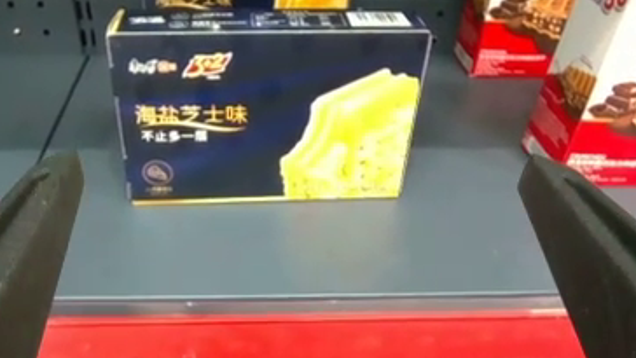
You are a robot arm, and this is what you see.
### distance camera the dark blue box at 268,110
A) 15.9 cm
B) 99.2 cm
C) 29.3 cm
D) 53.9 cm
C)

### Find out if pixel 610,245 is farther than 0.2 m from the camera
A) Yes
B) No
B)

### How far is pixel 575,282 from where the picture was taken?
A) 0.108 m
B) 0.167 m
A)

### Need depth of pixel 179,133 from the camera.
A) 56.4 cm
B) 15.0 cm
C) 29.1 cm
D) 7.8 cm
C)

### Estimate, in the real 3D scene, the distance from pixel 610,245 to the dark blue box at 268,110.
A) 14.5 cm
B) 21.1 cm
B)

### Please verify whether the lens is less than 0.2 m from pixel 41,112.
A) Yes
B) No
B)

